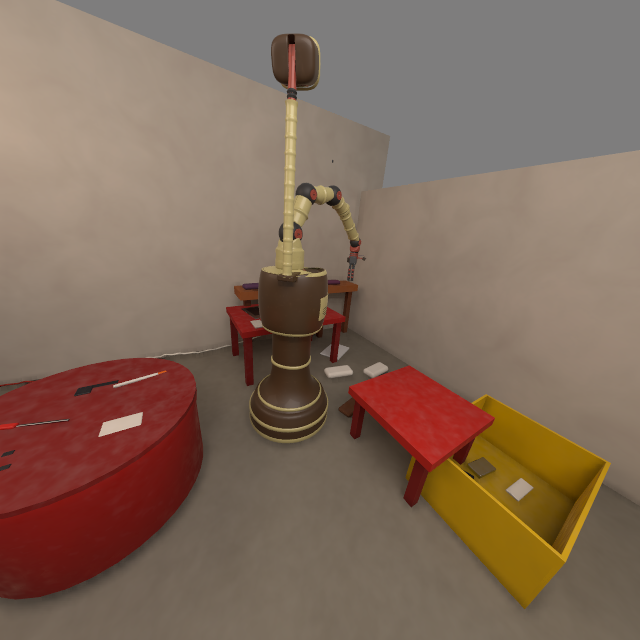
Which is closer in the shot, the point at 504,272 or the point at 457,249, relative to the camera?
the point at 504,272

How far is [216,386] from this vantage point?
1.832 m

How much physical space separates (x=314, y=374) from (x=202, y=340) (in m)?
1.193

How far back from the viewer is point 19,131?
4.361ft

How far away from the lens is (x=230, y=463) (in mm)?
1251

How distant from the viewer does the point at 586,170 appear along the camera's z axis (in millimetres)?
1212

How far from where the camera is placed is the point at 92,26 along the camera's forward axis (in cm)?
133.3

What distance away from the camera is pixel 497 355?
5.490 ft

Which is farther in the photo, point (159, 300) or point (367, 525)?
point (159, 300)

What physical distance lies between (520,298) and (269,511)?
1.944m

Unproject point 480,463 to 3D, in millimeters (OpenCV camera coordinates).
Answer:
(935, 836, 1319)

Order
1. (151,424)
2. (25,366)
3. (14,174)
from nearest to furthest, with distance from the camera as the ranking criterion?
(151,424) → (14,174) → (25,366)

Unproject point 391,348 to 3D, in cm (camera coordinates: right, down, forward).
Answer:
(80.4, 32.1, 254.6)

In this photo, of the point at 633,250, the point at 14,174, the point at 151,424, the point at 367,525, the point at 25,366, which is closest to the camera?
the point at 151,424

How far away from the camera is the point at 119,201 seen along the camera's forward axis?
164.3 cm

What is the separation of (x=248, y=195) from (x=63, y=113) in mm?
1146

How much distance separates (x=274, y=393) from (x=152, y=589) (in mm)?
847

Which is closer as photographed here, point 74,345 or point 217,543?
point 217,543

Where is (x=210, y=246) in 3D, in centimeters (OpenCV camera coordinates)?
(-98.6, -66.2, 203.8)

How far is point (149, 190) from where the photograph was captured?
170.4 cm

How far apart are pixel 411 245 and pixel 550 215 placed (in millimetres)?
961

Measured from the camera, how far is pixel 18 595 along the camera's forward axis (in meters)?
0.736

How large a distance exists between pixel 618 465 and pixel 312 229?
2.781 m
